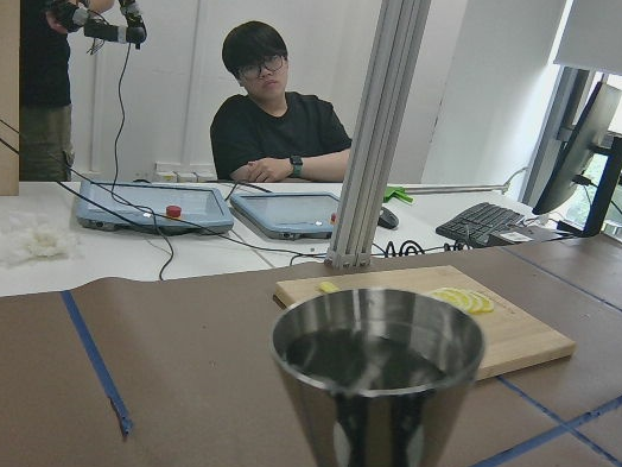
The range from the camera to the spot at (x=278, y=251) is 44 inches.
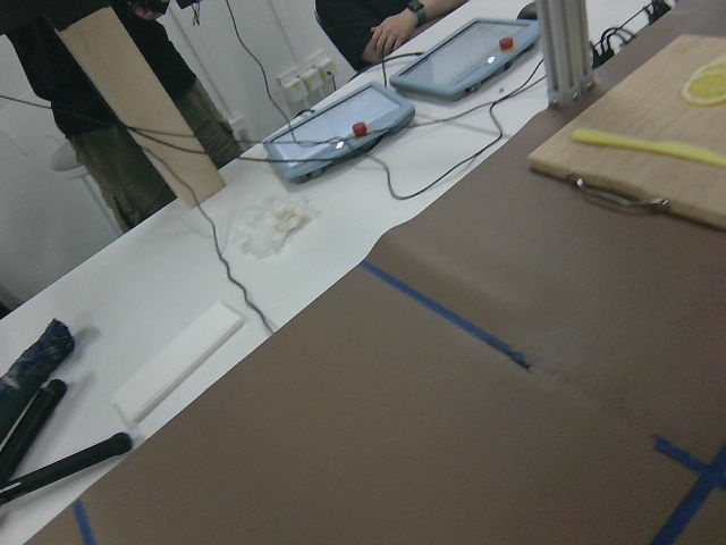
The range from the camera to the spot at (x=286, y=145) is 42 inches.
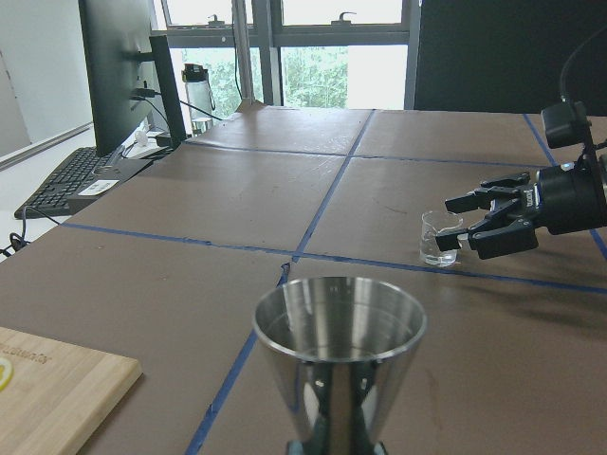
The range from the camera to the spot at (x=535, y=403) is 15 inches.
